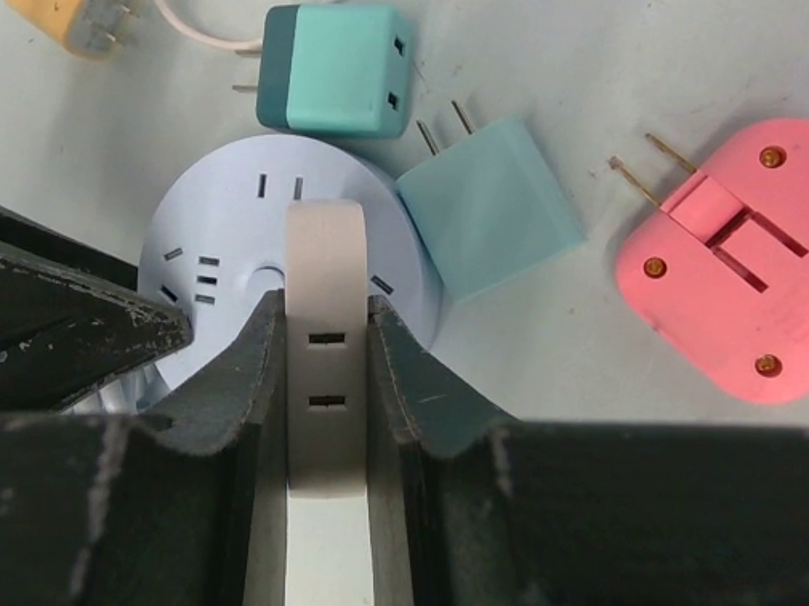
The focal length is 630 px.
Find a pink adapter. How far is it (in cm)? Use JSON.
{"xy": [729, 271], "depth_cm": 16.1}
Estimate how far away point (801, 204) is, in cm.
15.5
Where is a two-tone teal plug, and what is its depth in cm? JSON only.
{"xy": [337, 60], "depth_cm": 19.7}
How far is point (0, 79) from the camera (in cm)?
29.7
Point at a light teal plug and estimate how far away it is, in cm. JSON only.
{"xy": [491, 210], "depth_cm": 17.6}
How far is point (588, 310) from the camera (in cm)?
19.0
